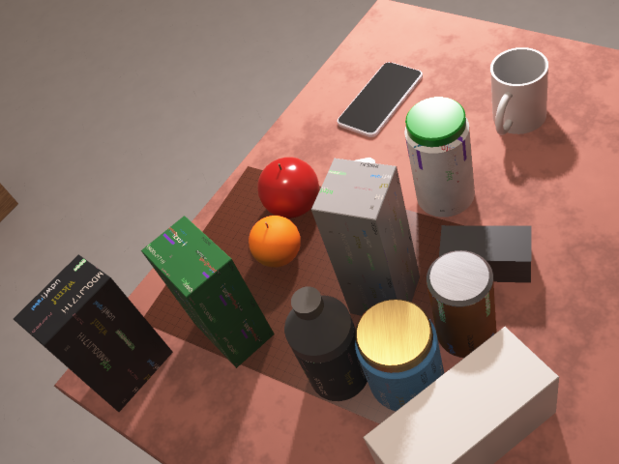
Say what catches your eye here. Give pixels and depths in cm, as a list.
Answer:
- box (95,332): 77.5 cm
- block (494,247): 82.3 cm
- jar (397,351): 70.3 cm

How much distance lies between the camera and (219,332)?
0.799 meters

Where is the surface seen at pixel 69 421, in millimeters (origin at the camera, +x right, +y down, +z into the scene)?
(-646, 511, 1946)

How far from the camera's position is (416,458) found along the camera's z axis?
2.173 ft

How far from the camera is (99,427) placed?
1.914 m

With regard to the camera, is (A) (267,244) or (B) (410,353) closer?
(B) (410,353)

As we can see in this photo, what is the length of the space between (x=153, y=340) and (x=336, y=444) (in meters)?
0.248

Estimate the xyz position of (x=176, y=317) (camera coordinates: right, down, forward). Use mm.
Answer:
(-170, 109, 925)

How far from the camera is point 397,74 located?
1.083 m

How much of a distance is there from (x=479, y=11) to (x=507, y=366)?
6.866 ft

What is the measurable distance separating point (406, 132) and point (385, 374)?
29.1cm

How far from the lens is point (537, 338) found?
0.796m

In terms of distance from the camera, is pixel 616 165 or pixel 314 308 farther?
pixel 616 165

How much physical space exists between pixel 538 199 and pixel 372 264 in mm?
276

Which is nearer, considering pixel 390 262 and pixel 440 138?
pixel 390 262

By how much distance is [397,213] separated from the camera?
0.742m

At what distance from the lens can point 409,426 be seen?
681 millimetres

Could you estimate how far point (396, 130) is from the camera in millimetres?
1028
